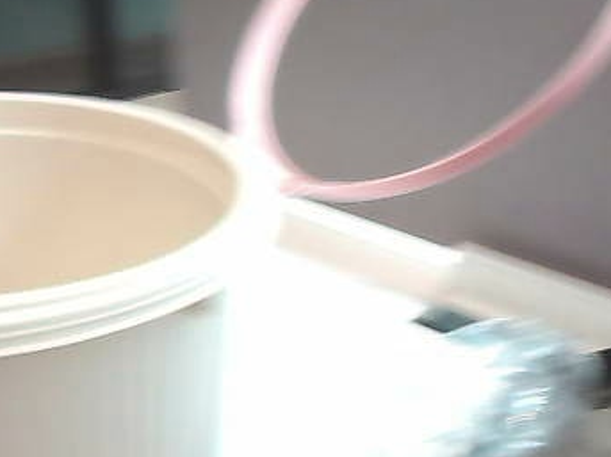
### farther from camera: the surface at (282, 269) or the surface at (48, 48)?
The surface at (48, 48)

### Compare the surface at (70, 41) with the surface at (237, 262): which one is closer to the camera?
The surface at (237, 262)

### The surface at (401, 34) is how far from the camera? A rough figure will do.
Around 81 cm

